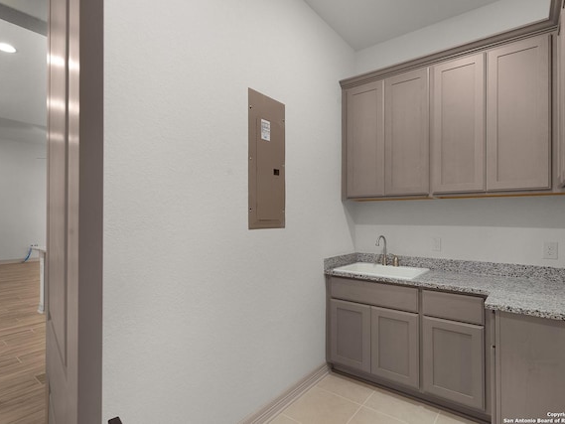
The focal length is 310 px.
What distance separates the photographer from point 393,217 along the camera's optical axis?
3.02 metres

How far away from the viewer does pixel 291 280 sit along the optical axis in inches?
91.2

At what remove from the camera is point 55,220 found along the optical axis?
2.82 feet

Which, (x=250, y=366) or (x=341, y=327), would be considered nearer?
(x=250, y=366)

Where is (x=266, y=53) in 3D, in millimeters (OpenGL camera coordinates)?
(-110, 1066, -2087)

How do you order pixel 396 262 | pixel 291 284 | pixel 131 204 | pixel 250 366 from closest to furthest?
pixel 131 204
pixel 250 366
pixel 291 284
pixel 396 262

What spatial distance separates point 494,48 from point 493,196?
3.44ft

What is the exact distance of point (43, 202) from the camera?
8.58m

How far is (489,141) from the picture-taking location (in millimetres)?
2288

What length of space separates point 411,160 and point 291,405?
210 cm

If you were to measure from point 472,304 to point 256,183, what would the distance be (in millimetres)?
1611

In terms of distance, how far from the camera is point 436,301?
2210mm

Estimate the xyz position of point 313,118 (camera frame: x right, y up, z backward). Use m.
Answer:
(0.25, 0.78, -2.60)

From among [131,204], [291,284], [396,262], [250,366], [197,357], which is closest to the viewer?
[131,204]

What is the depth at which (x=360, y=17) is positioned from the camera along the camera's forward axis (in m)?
2.69

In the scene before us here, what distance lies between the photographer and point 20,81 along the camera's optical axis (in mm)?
4173

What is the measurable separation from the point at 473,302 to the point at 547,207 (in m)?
0.99

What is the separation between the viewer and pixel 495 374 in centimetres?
177

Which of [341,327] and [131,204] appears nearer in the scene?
[131,204]

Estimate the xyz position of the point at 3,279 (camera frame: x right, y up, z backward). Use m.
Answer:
(-5.41, -1.31, -5.83)

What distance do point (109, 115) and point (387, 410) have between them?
2.47 meters

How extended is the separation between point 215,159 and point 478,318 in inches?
76.2

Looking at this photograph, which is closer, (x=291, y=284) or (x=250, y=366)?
(x=250, y=366)
